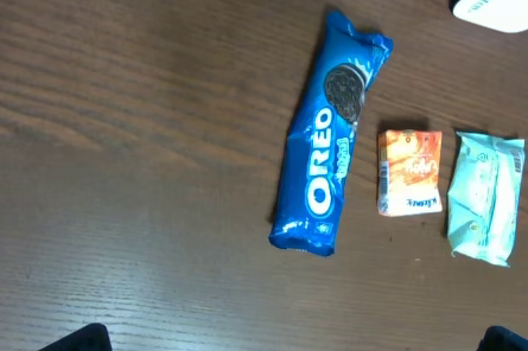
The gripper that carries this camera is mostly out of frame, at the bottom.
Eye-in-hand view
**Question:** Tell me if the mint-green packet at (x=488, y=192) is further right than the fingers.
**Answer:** yes

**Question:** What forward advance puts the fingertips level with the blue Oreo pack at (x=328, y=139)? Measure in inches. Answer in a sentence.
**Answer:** The along-axis distance from the fingertips to the blue Oreo pack at (x=328, y=139) works out to 9.1 in.

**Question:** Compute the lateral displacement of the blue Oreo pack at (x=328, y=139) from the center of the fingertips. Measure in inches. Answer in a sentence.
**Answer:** To line the gripper up with the blue Oreo pack at (x=328, y=139), it needs to move 1.1 in right.

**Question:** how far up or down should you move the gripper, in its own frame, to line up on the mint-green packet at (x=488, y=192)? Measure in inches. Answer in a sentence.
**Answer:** The up/down move of the end effector in its own frame that lines it up with the mint-green packet at (x=488, y=192) is 2.8 in down.

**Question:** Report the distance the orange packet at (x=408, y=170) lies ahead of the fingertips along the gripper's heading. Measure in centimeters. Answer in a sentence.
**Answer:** The gripper's remaining advance to be level with the orange packet at (x=408, y=170) is 24.3 cm.

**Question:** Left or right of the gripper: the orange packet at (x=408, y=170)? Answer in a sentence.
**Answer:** The lateral correction needed for the orange packet at (x=408, y=170) is to the right.

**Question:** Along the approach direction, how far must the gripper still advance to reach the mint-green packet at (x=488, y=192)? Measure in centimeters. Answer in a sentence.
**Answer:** The forward distance from the fingertips along the gripper's axis to the mint-green packet at (x=488, y=192) is 26.0 cm.

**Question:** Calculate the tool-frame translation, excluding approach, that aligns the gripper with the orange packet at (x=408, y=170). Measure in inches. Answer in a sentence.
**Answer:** The in-plane displacement from the gripper axis to the orange packet at (x=408, y=170) amounts to 3.9 in right and 1.7 in down.

